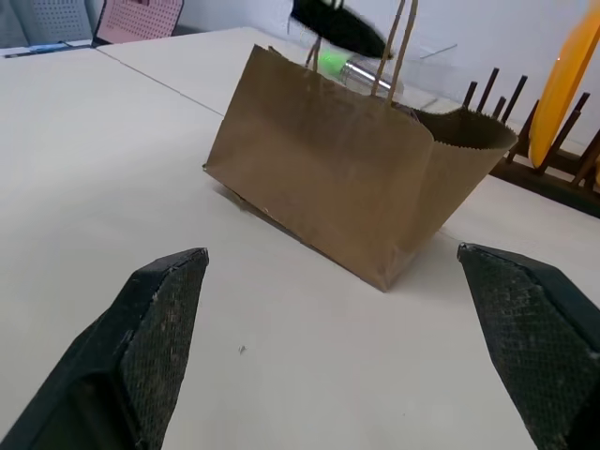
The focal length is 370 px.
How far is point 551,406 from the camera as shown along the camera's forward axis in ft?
0.216

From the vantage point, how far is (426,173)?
0.757ft

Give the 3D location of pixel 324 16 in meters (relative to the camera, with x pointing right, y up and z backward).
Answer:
(0.018, 0.131, -0.229)

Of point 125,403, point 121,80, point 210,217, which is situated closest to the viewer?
point 125,403

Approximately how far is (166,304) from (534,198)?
46.8 cm

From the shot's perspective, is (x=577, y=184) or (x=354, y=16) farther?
(x=577, y=184)

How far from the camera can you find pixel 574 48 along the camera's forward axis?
1.166 ft

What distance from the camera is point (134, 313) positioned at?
65 millimetres

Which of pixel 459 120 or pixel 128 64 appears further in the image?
pixel 128 64

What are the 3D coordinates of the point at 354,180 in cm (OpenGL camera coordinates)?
(4.2, 3.2, -26.3)

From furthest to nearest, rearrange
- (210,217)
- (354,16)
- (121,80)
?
(121,80), (210,217), (354,16)

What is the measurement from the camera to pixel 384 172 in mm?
248

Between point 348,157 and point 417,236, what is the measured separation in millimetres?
73

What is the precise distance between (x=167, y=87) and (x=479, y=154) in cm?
44.2

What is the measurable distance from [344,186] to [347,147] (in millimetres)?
28

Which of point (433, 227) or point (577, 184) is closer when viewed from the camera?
point (433, 227)

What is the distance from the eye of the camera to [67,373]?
0.056 m

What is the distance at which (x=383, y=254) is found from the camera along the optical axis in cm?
26.6

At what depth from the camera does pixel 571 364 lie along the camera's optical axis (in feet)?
0.201

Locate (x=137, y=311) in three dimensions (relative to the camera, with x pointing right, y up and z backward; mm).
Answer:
(-28, -15, -65)

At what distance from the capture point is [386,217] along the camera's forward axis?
25.6cm

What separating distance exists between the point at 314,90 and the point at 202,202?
142mm

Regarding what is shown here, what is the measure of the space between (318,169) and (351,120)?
4.3cm
